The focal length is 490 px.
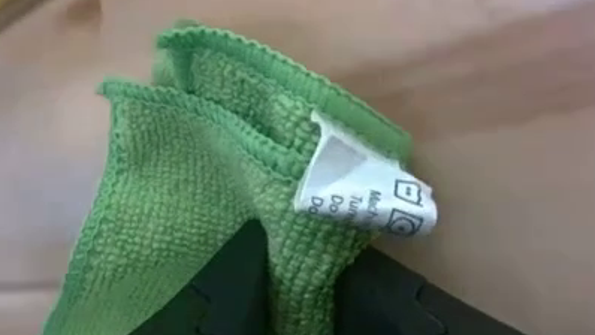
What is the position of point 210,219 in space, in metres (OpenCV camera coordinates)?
(-0.021, 0.012, 0.113)

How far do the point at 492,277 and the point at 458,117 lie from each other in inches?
1.31

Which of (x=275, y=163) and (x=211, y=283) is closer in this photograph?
(x=211, y=283)

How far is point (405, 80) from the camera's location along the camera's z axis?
106mm

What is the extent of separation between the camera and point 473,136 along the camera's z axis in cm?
10.1

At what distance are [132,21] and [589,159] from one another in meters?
0.117

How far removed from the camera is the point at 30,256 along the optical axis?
164mm

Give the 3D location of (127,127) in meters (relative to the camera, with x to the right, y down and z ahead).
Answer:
(-0.043, -0.010, 0.120)

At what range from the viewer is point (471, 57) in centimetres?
10.0

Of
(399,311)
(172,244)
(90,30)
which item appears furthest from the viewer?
(90,30)

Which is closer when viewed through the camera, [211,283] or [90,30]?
[211,283]

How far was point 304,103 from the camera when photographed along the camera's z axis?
9.6 centimetres

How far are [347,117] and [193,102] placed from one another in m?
0.037

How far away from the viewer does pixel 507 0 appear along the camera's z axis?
9.6cm

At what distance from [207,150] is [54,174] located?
75mm

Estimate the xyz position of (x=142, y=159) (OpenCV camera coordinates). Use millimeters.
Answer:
(-39, -2, 120)

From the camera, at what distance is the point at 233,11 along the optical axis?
12.2 centimetres

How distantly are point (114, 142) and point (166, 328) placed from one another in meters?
0.077

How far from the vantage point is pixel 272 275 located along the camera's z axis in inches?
3.51

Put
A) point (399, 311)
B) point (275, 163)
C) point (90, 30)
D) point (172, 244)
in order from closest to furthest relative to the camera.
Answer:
1. point (399, 311)
2. point (275, 163)
3. point (172, 244)
4. point (90, 30)

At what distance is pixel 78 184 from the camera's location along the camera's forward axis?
0.150 meters

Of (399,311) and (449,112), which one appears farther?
(449,112)

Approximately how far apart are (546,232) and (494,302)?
0.058ft
